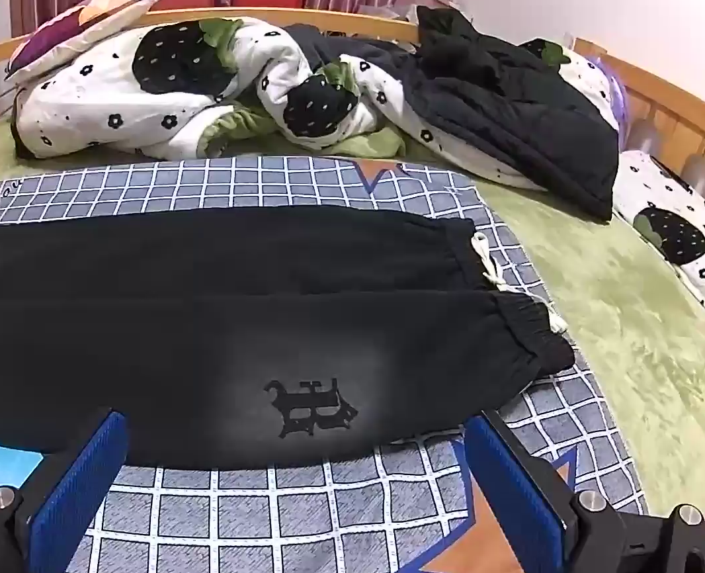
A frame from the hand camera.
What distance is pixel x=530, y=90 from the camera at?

75.8 cm

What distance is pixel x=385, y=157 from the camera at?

77.5 cm

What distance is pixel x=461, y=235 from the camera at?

51.9 cm

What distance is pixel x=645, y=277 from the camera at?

62.3 cm

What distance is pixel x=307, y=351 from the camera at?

34.6 cm

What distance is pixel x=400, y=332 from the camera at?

37.6 cm

